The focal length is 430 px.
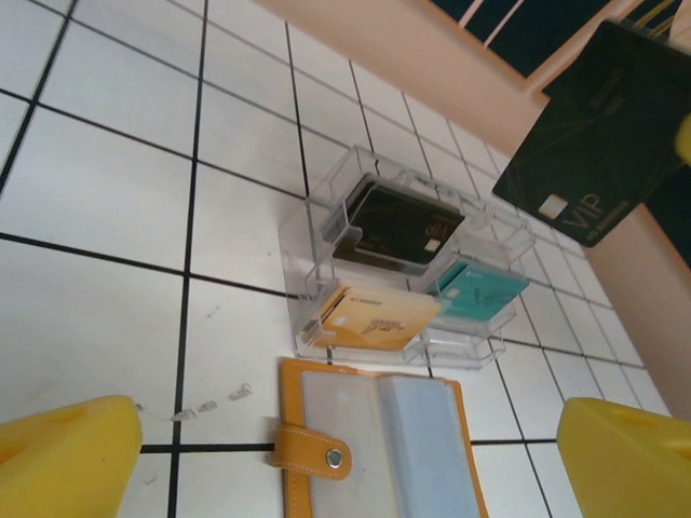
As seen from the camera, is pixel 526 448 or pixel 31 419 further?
pixel 526 448

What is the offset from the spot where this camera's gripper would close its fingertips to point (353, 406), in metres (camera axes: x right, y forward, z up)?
(0.005, 0.176, -0.057)

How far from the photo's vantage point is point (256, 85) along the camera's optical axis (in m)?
0.413

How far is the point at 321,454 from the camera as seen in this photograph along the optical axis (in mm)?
229

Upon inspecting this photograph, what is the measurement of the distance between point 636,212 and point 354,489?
759 millimetres

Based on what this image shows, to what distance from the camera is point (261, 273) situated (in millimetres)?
294

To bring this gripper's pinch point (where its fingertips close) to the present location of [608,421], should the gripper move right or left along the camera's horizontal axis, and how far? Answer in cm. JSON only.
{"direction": "right", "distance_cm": 4.8}

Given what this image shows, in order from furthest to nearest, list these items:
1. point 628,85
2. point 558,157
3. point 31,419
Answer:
1. point 558,157
2. point 628,85
3. point 31,419

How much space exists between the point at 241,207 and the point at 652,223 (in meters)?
0.736

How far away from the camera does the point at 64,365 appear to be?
0.640 feet

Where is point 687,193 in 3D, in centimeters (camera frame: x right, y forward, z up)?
(57.6, 70.8, 11.4)

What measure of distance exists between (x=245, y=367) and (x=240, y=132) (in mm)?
207

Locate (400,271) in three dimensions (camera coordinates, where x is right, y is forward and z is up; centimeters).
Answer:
(4.0, 29.9, -0.7)

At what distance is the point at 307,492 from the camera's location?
0.225 meters

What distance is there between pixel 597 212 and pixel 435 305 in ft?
0.445

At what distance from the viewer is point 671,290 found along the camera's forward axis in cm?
68.2

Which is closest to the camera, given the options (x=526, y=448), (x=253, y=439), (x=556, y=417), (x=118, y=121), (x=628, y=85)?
(x=628, y=85)

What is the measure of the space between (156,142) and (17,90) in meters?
0.081

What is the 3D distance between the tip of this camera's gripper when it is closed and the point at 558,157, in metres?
0.145

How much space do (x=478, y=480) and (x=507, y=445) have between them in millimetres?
57

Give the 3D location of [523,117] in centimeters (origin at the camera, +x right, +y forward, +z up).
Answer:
(31.4, 74.1, 25.2)

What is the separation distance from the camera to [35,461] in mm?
65

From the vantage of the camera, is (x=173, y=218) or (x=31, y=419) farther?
(x=173, y=218)

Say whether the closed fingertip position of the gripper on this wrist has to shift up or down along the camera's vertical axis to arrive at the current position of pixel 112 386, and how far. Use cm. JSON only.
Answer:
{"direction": "down", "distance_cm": 2.6}

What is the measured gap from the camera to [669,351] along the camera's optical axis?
0.660 meters

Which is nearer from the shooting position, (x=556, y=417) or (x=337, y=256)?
(x=337, y=256)

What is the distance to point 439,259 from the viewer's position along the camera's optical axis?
31.3 cm
